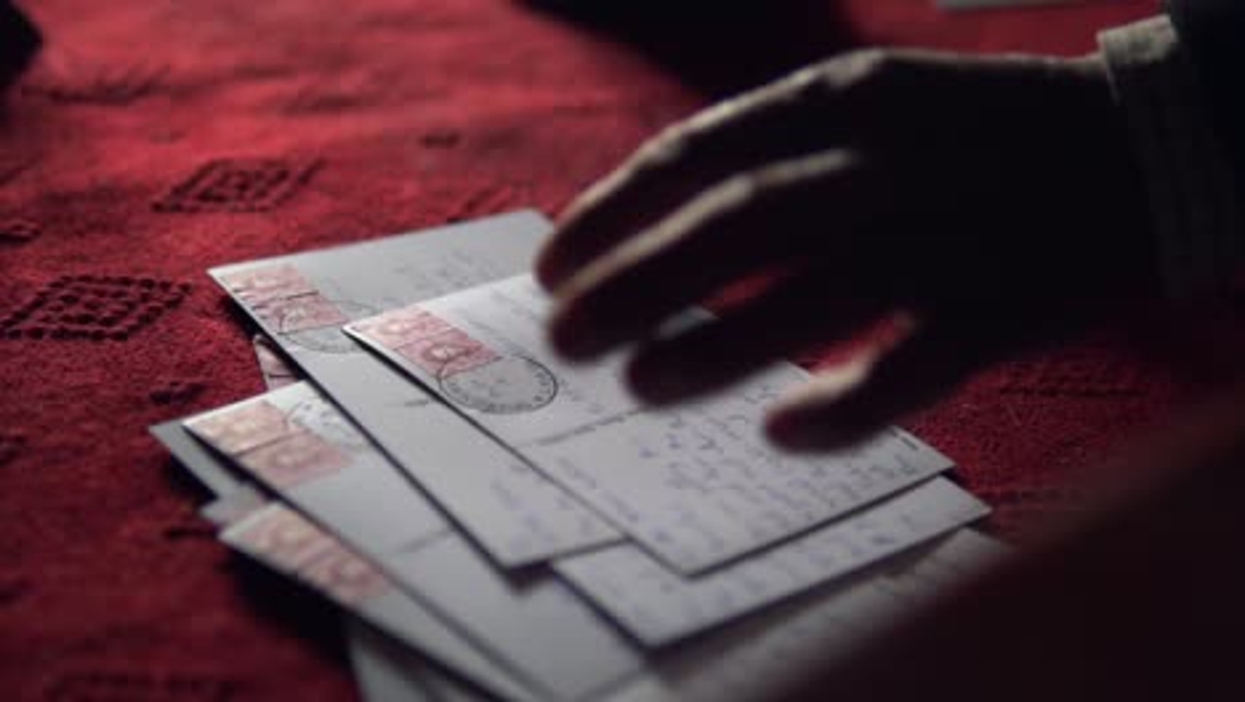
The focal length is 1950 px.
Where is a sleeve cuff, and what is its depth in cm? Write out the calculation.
Location: (1177, 158)
Endpoints: (1139, 22), (1214, 291)
Apparent span = sqrt((1214 - 1139)^2 + (291 - 22)^2) = 279 px
Real span: about 7.0 cm
Distance from the camera = focal length * real span / apparent span = 1950 * 7.0 / 279 = 48.9 cm
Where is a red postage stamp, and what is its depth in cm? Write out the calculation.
Location: (293, 458)
Endpoints: (243, 464), (344, 456)
Apparent span = sqrt((344 - 243)^2 + (464 - 456)^2) = 101 px
Real span: about 2.7 cm
Distance from the camera = focal length * real span / apparent span = 1950 * 2.7 / 101 = 52.1 cm
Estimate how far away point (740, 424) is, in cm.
55.1
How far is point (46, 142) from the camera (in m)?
0.72
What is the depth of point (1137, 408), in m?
0.58
